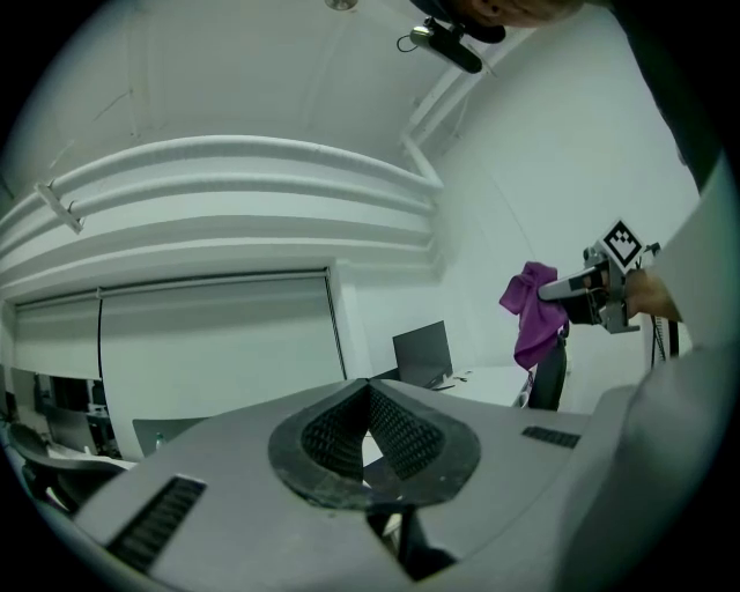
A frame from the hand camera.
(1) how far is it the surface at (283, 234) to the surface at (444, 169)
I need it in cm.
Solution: 160 cm
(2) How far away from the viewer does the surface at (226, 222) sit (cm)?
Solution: 78 cm
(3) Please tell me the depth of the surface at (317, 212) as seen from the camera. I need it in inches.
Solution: 40 in
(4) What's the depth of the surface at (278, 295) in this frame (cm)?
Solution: 106 cm
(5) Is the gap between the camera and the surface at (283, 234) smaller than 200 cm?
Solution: Yep
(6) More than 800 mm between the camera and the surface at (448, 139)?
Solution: Yep
